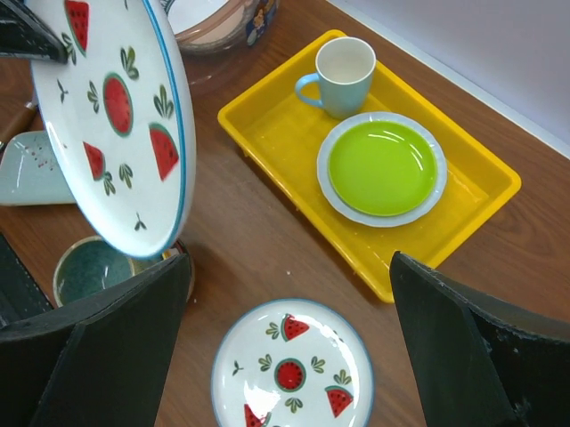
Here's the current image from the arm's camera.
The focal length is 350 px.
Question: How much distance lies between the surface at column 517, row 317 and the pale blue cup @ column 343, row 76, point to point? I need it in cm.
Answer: Approximately 49.0 cm.

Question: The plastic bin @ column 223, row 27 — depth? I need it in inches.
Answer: Approximately 19.4 in.

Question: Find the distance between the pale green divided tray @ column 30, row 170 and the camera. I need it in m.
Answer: Approximately 0.586 m.

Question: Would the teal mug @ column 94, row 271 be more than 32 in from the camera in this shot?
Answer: No.

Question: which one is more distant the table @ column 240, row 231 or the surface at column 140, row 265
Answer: The table @ column 240, row 231.

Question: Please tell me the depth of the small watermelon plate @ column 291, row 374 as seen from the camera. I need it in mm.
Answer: Approximately 454 mm.

